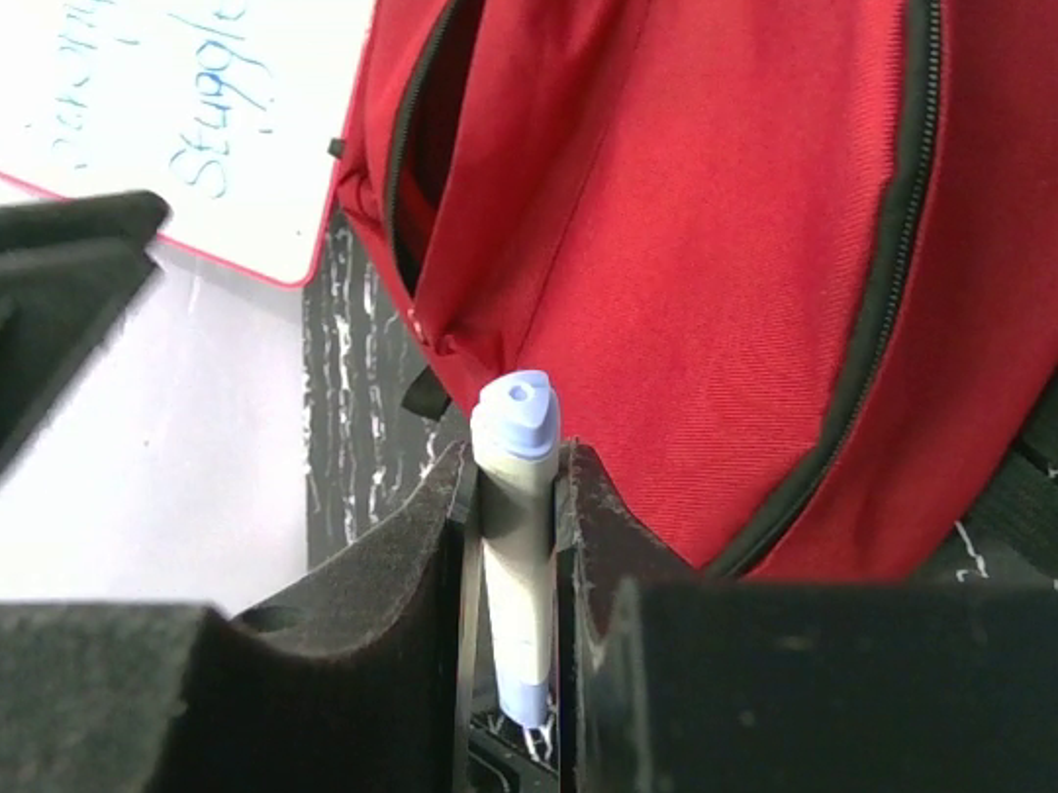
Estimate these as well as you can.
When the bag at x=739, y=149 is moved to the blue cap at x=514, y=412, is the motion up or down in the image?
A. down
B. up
A.
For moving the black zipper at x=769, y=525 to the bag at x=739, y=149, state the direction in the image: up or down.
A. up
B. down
A.
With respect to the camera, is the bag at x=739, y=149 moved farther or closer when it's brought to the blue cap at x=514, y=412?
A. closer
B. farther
A.
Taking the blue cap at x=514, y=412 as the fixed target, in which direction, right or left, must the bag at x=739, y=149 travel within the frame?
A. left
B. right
A.
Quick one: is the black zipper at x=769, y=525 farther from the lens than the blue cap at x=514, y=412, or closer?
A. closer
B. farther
B.
